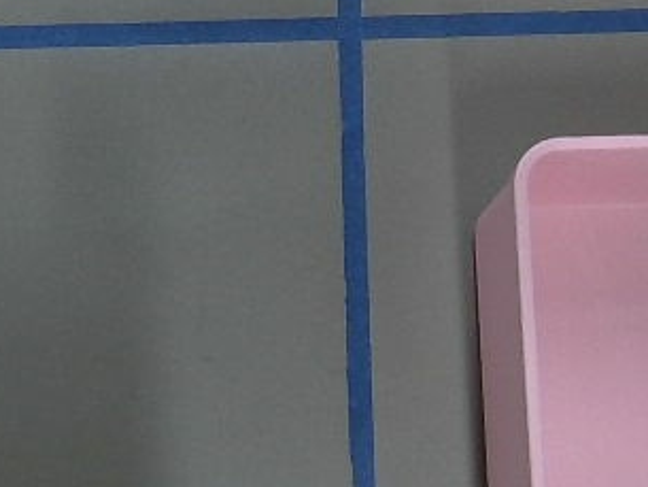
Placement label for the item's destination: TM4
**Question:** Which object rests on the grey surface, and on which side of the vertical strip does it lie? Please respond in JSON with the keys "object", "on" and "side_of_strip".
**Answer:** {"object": "pink open container", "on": "grey surface", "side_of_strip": "right"}

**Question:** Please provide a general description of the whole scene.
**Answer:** The photo shows a plain grey surface marked with two strips of blue tape that cross near the top. A pink open container with a rounded corner is partly visible at the right edge. The rest of the surface in view is empty.

**Question:** How far is the pink tray at (561, 449) from where the picture was taken? Tell me briefly.
**Answer:** 41.0 cm from the camera.

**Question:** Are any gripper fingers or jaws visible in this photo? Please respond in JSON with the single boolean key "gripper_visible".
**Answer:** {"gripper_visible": false}

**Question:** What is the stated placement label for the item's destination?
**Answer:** The stated placement label is TM4.

